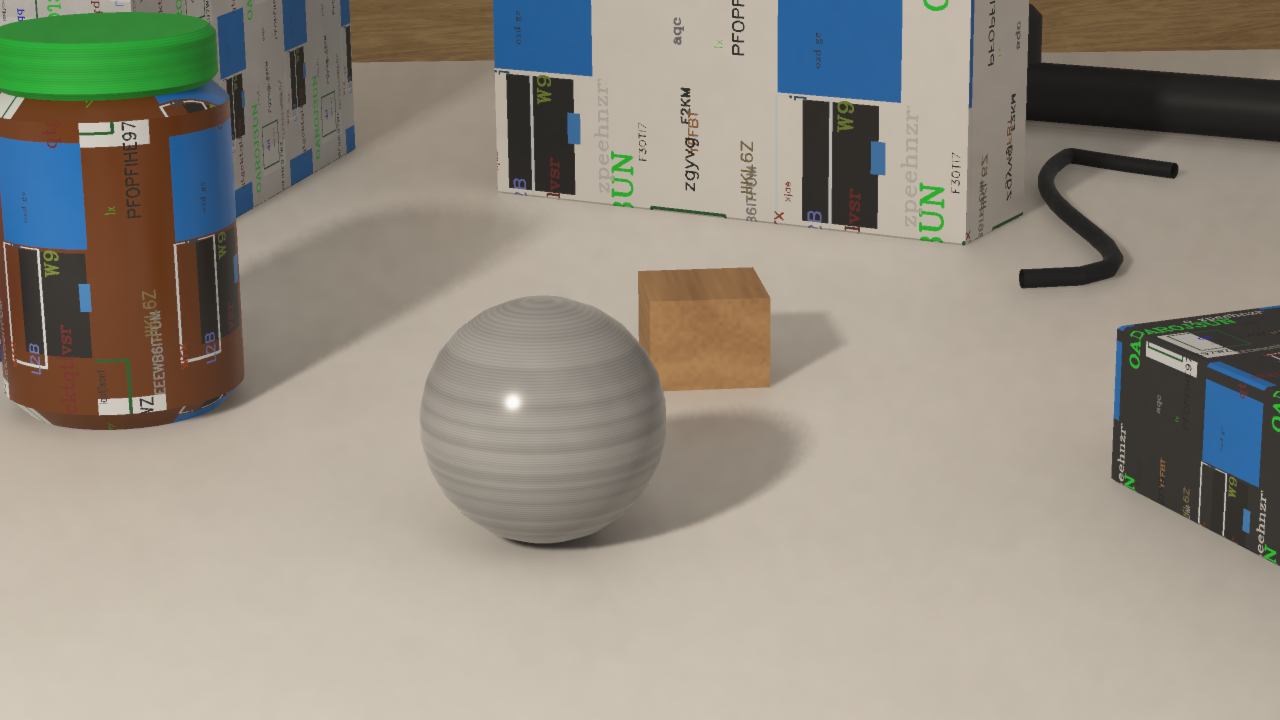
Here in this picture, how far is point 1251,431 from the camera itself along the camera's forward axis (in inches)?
23.31

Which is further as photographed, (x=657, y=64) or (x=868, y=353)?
(x=657, y=64)

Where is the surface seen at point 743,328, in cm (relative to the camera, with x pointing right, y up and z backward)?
(2.9, 0.9, -72.7)

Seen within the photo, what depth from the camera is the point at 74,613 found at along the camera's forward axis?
570 mm

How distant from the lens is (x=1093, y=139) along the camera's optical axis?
1.078m

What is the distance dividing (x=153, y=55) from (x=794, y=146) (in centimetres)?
30.4

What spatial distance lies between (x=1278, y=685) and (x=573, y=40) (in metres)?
0.494

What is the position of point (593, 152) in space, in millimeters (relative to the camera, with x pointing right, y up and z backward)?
(-17, 77, -963)

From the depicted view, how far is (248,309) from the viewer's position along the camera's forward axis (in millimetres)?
824

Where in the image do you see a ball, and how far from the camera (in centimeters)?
[543, 419], 57.8 centimeters

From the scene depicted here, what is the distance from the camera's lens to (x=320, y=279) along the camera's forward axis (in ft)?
2.824

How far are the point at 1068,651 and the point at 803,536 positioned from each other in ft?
0.291

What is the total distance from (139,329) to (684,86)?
0.303m

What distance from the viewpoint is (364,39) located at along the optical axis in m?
3.879

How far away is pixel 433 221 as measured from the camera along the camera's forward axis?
943 millimetres

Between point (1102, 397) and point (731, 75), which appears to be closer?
point (1102, 397)

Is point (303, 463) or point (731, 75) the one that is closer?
point (303, 463)

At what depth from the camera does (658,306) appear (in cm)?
72.3
